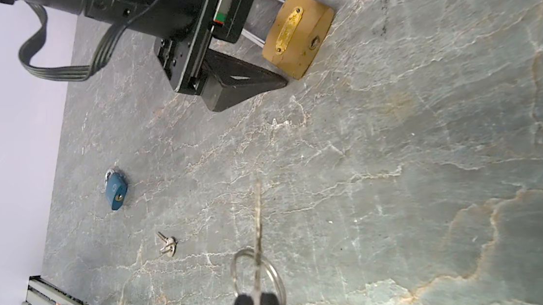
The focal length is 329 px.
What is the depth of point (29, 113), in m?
0.747
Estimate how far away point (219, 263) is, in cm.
30.2
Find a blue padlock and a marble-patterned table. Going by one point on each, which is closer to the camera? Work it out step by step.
Blue padlock: at (115, 188), depth ~ 45.5 cm
Marble-patterned table: at (491, 98), depth ~ 17.4 cm
Comparison: 17.4 < 45.5
Answer: marble-patterned table
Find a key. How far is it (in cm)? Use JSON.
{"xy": [259, 230], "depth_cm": 26.3}
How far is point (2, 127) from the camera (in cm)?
71.0
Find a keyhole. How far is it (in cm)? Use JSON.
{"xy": [314, 42], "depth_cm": 25.7}
